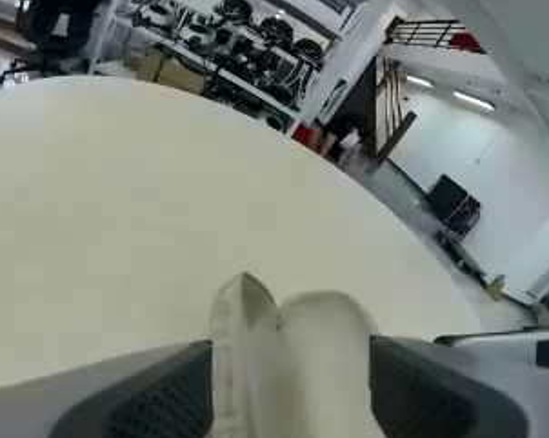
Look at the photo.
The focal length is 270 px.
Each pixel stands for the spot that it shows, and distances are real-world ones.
The estimated distance from the point at x=448, y=309 to the point at x=477, y=164 is 5436 mm.
The estimated distance from the point at x=193, y=22 to the point at x=73, y=213 is 2579 mm.
The estimated distance from the point at x=426, y=291 to the point at x=209, y=191 is 451 mm.
In camera coordinates, the point at x=477, y=164 has a depth of 4427 mm.
Comparing how far the point at x=73, y=213 and the point at x=426, y=291 are from the camera, the farther is the point at x=426, y=291.
The depth of the point at x=448, y=309 is 483 mm.
